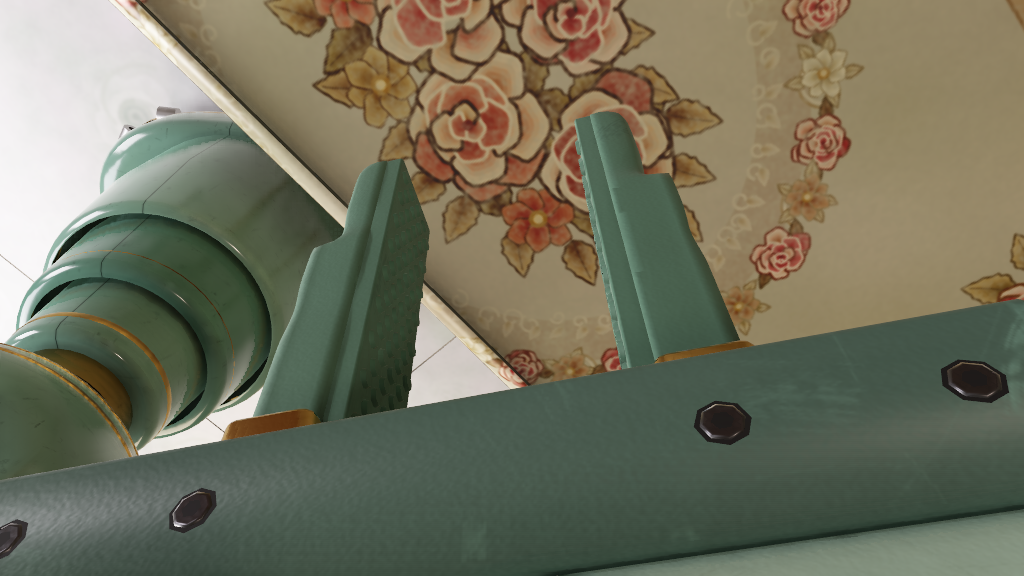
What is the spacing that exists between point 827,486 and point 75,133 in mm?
1573

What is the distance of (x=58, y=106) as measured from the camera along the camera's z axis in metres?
1.303

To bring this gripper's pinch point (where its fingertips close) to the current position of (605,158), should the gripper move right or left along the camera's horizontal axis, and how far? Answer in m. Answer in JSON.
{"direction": "right", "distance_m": 0.020}

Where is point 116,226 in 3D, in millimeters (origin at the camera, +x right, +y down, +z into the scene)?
(-475, -74, 819)

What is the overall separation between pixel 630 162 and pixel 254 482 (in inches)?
3.33

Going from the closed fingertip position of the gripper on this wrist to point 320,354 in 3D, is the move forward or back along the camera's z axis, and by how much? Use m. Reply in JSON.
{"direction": "back", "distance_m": 0.051}

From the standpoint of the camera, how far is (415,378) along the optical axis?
5.044 ft

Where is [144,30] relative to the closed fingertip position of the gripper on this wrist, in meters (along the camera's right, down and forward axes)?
(-0.278, -0.173, 0.371)

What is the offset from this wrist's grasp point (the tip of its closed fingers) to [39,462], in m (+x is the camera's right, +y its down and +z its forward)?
(-0.306, 0.138, 0.295)

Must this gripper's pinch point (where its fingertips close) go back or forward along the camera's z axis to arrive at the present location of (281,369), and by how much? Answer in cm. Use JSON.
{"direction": "back", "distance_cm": 5.2}

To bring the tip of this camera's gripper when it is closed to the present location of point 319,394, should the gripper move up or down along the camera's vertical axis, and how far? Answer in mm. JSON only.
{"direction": "down", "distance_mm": 39}

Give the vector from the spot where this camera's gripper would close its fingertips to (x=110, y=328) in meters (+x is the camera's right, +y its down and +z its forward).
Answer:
(-0.408, 0.066, 0.547)

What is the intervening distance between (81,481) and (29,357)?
1.873 ft

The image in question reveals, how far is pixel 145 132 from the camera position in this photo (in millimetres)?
1064

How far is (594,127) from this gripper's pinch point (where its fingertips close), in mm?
26

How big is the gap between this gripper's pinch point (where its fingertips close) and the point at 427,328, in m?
1.351

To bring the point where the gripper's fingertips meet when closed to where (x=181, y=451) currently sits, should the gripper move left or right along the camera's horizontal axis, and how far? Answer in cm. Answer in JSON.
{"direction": "left", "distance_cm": 3.2}

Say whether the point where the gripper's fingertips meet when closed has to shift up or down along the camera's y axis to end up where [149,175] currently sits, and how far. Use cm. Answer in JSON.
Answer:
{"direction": "up", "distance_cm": 12.3}

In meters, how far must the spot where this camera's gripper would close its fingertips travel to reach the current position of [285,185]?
0.910

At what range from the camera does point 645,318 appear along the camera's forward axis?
0.090 m
